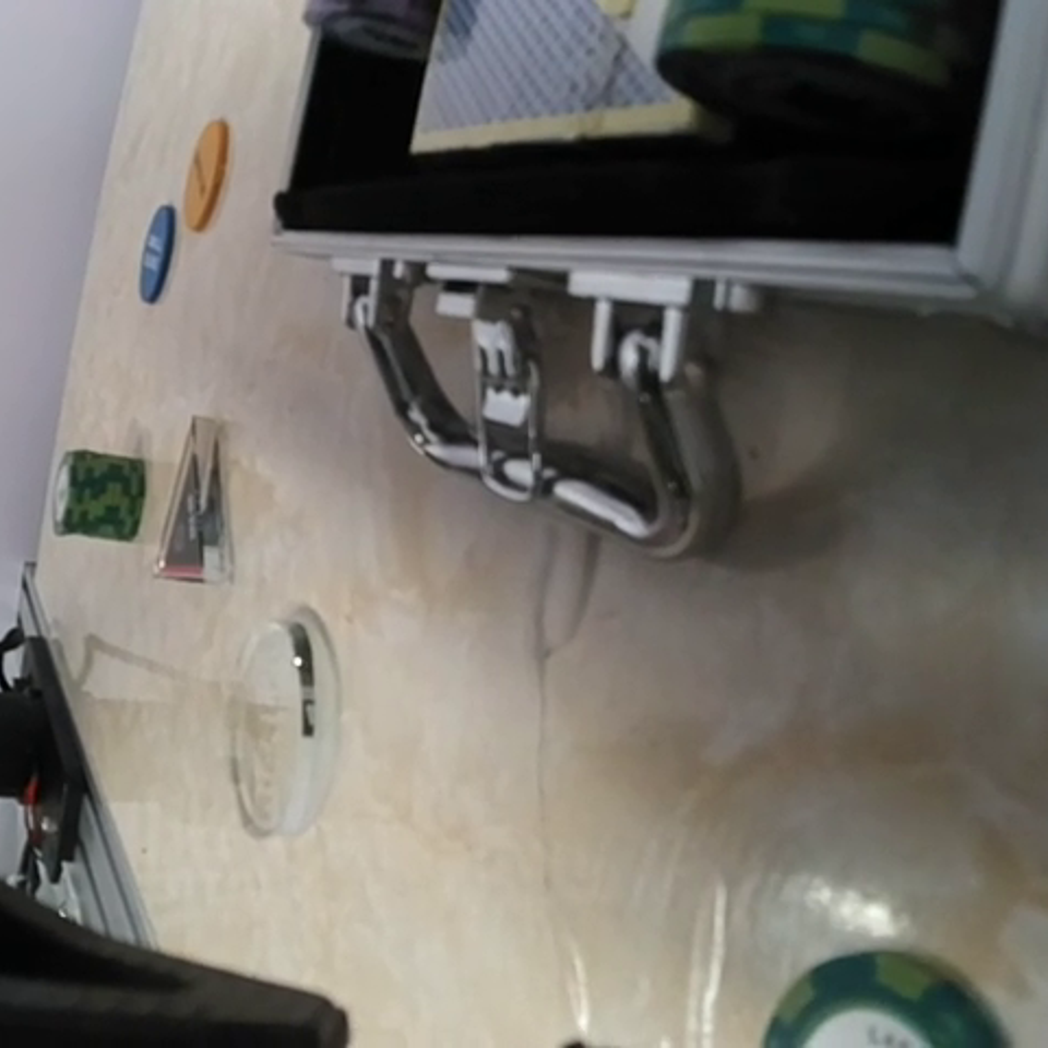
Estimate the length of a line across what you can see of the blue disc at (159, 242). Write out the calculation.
Physical size ≈ 4.8 cm
Opposite edges: (148, 302), (167, 206)
Size in the image = √((167 - 148)² + (302 - 206)²) = 98 px
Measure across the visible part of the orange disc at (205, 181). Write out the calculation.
Physical size ≈ 4.8 cm
Opposite edges: (193, 230), (221, 120)
Size in the image = √((221 - 193)² + (230 - 120)²) = 114 px
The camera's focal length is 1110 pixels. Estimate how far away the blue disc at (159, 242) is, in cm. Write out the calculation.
Depth = focal length × physical size / size in the image = 1110 × 4.8 / 98 = 54.4 cm
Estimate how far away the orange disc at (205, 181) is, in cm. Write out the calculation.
Depth = focal length × physical size / size in the image = 1110 × 4.8 / 114 = 46.7 cm
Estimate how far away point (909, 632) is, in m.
0.13
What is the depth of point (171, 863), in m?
0.40
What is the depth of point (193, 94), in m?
0.52
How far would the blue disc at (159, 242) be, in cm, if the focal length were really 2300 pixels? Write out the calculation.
Depth = focal length × physical size / size in the image = 2300 × 4.8 / 98 = 112.7 cm
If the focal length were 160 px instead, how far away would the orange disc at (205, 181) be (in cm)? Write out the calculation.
Depth = focal length × physical size / size in the image = 160 × 4.8 / 114 = 6.7 cm
